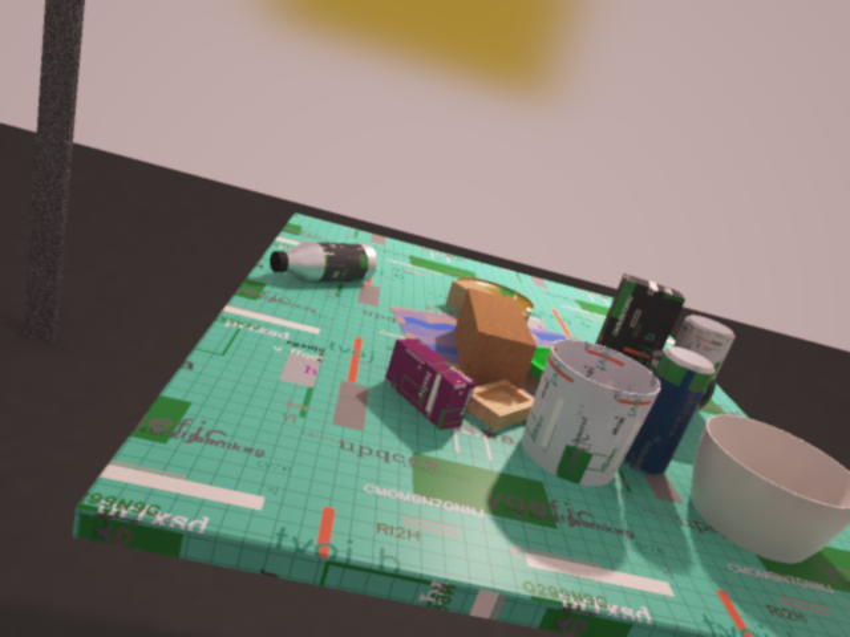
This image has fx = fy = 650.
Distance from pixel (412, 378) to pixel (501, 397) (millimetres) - 121mm
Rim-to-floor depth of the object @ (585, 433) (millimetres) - 106mm
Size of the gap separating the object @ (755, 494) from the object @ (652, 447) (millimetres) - 14mm
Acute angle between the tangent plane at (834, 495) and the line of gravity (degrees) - 9 deg
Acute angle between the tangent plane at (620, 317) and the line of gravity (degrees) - 0 deg
